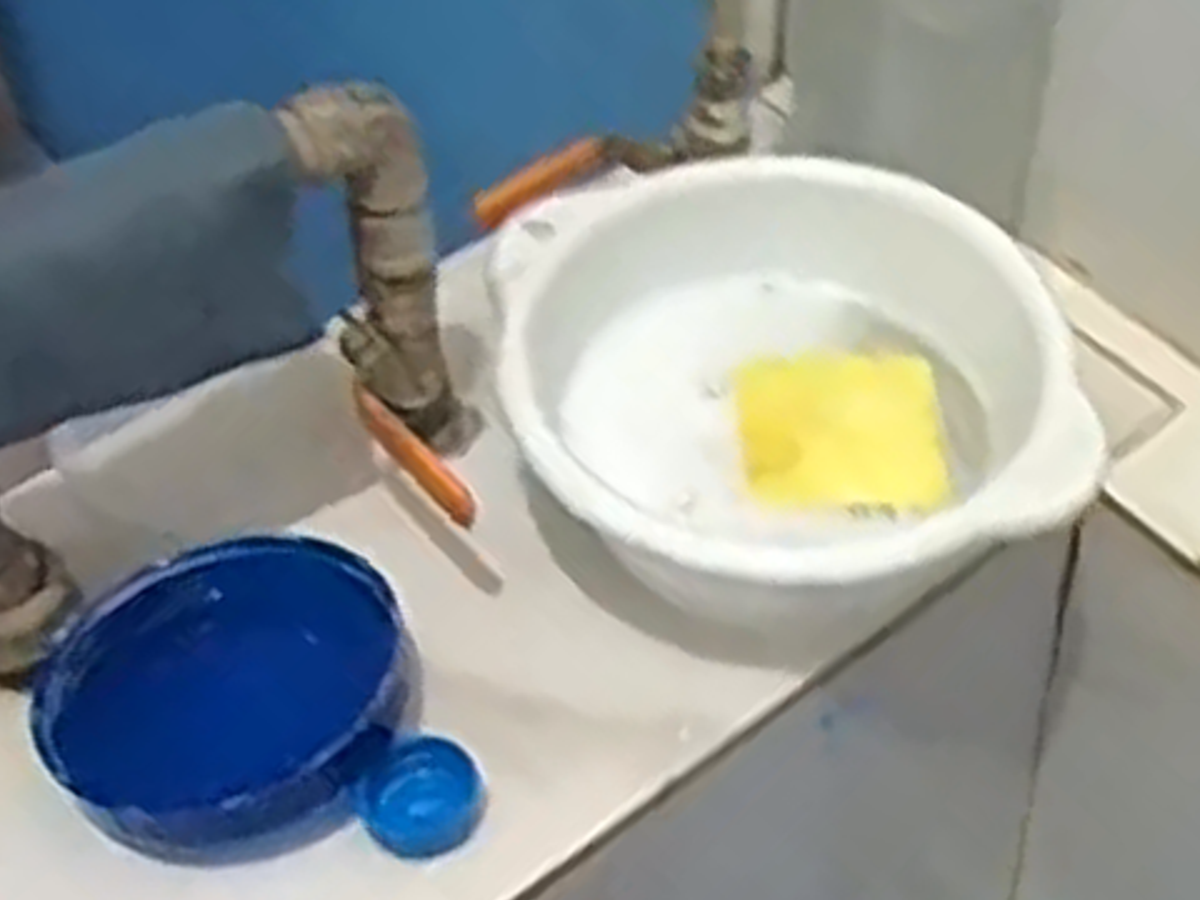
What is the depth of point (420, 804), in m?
0.584
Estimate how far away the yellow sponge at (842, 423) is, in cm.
66.3
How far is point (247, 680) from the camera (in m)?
0.580
